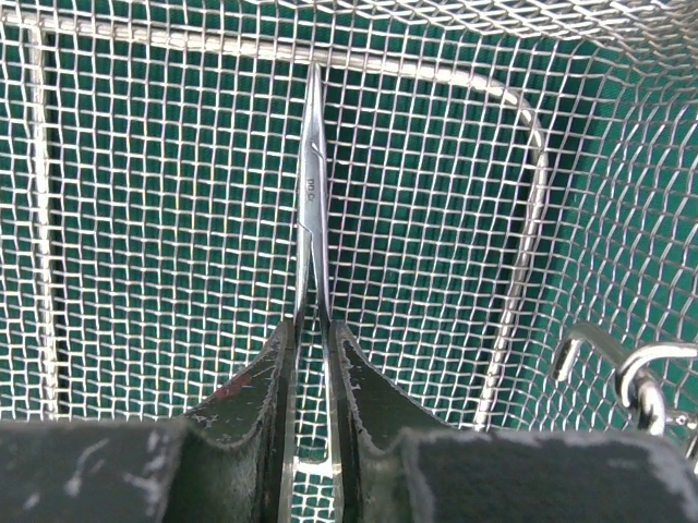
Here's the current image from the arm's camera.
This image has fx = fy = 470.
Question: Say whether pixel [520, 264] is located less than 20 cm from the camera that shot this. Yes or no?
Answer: yes

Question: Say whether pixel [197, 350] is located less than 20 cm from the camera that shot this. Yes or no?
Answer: yes

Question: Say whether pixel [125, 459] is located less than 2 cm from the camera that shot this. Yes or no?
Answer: no

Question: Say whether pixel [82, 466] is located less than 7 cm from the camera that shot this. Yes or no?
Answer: yes

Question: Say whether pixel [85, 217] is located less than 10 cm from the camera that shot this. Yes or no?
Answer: no

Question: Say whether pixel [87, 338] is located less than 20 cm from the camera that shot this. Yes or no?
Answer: yes

